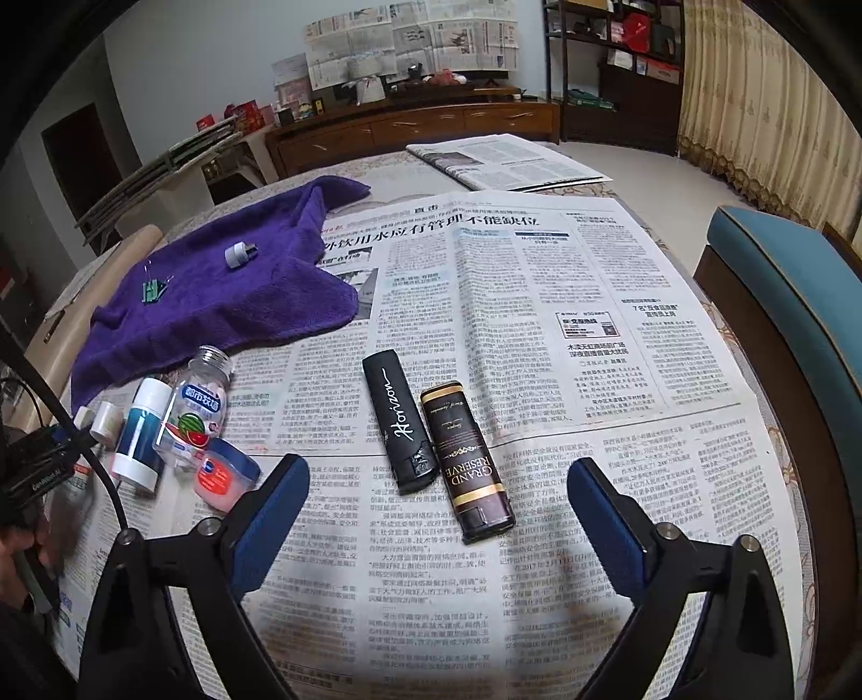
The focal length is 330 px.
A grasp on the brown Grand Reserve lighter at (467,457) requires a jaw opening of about 2.3 cm.
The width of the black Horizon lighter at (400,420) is 2.1 cm.
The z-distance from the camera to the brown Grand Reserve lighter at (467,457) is 14.5 cm.
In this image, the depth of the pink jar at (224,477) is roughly 14.1 cm.
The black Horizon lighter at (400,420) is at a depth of 15.9 cm.
